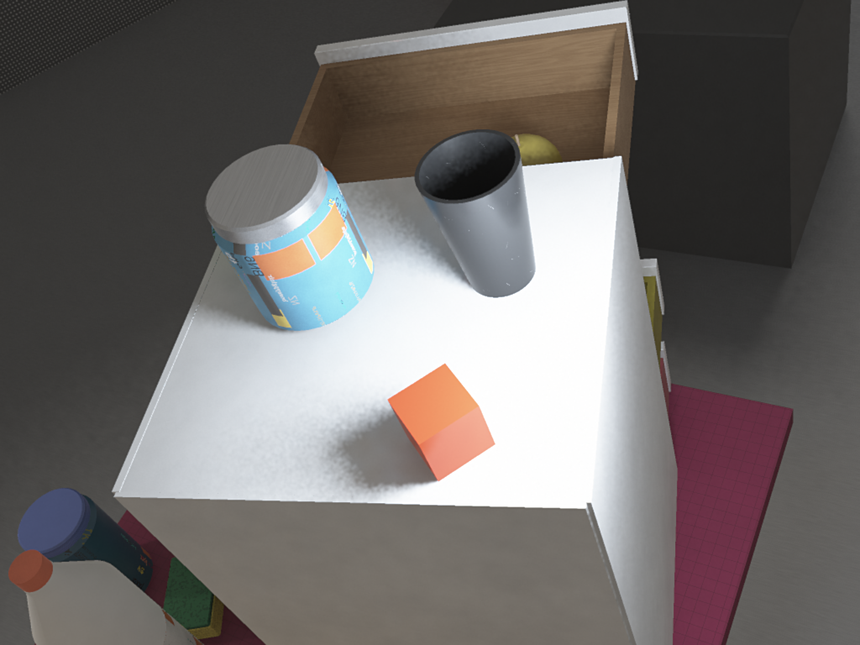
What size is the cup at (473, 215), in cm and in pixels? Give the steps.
Actual size ≈ 11.0 cm
Edges: (462, 132), (485, 296)
Apparent size = √((485 − 462)² + (296 − 132)²) = 166 px
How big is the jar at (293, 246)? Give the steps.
Actual size ≈ 12.8 cm
Edges: (247, 154), (331, 322)
Apparent size = √((331 − 247)² + (322 − 154)²) = 188 px
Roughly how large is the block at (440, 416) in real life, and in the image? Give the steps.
Actual size ≈ 5.7 cm
Edges: (417, 380), (469, 461)
Apparent size = √((469 − 417)² + (461 − 380)²) = 96 px
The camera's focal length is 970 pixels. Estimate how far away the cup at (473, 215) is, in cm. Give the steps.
Distance from the camera = focal length × actual size / apparent size = 970 × 11.0 / 166 = 64.3 cm
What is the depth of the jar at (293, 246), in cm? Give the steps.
Distance from the camera = focal length × actual size / apparent size = 970 × 12.8 / 188 = 66.0 cm
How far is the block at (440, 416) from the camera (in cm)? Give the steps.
Distance from the camera = focal length × actual size / apparent size = 970 × 5.7 / 96 = 57.6 cm
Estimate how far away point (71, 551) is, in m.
1.014
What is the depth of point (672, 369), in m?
2.116
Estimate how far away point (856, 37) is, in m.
2.640
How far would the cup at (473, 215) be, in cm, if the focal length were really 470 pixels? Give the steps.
Distance from the camera = focal length × actual size / apparent size = 470 × 11.0 / 166 = 31.1 cm
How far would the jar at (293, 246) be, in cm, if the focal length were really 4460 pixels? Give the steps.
Distance from the camera = focal length × actual size / apparent size = 4460 × 12.8 / 188 = 303.7 cm
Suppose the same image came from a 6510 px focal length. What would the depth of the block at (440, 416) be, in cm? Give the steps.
Distance from the camera = focal length × actual size / apparent size = 6510 × 5.7 / 96 = 386.5 cm
